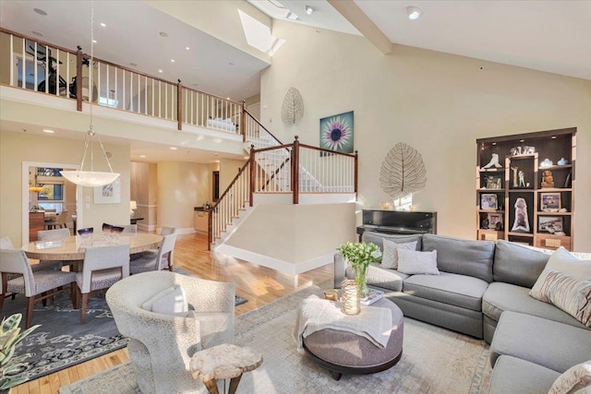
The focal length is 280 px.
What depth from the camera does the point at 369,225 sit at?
5758 millimetres

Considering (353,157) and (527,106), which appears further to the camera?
(353,157)

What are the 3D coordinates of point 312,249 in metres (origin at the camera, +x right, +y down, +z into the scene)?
(0.33, 1.01, 5.31)

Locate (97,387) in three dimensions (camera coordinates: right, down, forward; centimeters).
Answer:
(-154, 148, 215)

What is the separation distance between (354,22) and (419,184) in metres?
3.12

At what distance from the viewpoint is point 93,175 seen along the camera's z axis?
3609 mm

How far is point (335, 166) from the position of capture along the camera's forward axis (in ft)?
21.1

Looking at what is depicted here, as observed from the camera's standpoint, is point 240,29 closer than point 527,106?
No

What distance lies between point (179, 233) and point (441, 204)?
26.3 ft

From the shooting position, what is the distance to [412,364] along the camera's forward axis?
2.42 m

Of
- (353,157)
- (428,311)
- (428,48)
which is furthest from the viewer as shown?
(353,157)

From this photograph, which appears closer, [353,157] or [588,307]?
[588,307]

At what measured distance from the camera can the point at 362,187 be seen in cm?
626

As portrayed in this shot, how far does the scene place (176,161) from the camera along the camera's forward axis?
9.34m

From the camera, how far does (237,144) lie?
7375mm

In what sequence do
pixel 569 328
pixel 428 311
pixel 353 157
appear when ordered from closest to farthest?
1. pixel 569 328
2. pixel 428 311
3. pixel 353 157

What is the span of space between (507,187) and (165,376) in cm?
496

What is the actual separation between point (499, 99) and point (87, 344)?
647 cm

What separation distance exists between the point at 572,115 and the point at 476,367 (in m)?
3.88

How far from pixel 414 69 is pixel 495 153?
7.35 feet

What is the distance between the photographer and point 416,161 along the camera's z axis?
5.48 metres

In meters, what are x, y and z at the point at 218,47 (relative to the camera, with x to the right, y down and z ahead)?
(-2.00, -3.88, 7.18)

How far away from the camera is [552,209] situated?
157 inches
